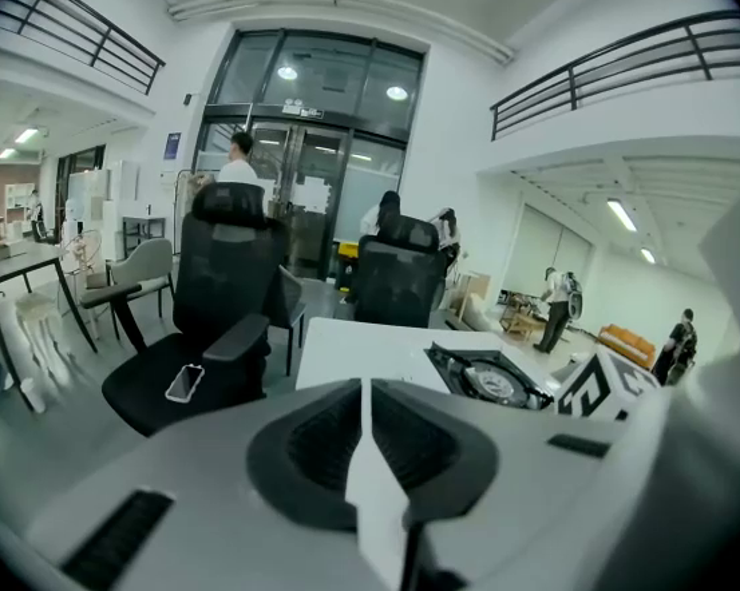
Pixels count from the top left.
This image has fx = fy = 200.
Input: does the spot at (372, 169) sit closer to the lens than the spot at (261, 309) does
True or false?
Output: false
Input: What's farther from the viewpoint: the spot at (370, 254) or the stove at (490, 376)? Answer in a sentence.
Output: The spot at (370, 254) is further away.
Input: What's the camera's distance to the spot at (375, 199), in metres? A rough figure will do. Answer in a sentence.
Output: I'd say 3.0 m.
